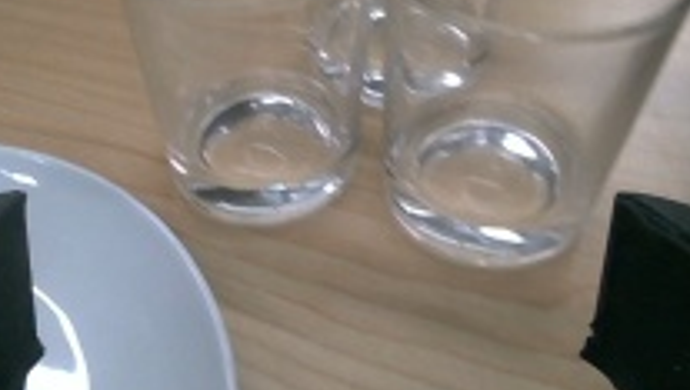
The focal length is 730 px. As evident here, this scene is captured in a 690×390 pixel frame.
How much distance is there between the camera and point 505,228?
209 mm

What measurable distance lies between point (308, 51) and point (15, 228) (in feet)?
0.360

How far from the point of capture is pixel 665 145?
257 mm

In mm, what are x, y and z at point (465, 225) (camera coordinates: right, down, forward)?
(33, 8, 210)

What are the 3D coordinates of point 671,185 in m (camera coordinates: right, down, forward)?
(0.103, -0.003, 0.244)

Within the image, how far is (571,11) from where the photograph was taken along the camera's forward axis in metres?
0.223

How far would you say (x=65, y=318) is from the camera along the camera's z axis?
7.59 inches

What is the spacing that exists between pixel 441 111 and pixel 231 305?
82mm

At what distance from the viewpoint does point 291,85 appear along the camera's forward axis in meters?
0.187

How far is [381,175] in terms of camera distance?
246 mm

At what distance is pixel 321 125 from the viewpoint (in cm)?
20.5

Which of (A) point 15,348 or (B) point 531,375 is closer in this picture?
(A) point 15,348

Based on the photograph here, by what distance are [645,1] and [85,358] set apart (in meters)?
0.171

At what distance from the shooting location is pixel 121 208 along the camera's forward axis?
20.2 cm

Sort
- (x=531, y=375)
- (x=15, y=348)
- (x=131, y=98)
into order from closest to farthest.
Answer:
(x=15, y=348) → (x=531, y=375) → (x=131, y=98)

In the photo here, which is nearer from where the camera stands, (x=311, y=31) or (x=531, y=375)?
(x=311, y=31)

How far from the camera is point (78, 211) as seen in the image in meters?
0.205

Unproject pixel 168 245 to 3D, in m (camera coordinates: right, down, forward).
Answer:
(-0.048, 0.014, 0.192)

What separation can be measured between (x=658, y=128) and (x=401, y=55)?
0.407ft

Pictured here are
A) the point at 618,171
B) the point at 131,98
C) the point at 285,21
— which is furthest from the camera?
the point at 131,98

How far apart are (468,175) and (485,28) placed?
0.154 feet

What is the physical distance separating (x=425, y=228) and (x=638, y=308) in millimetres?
127

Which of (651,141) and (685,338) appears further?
(651,141)
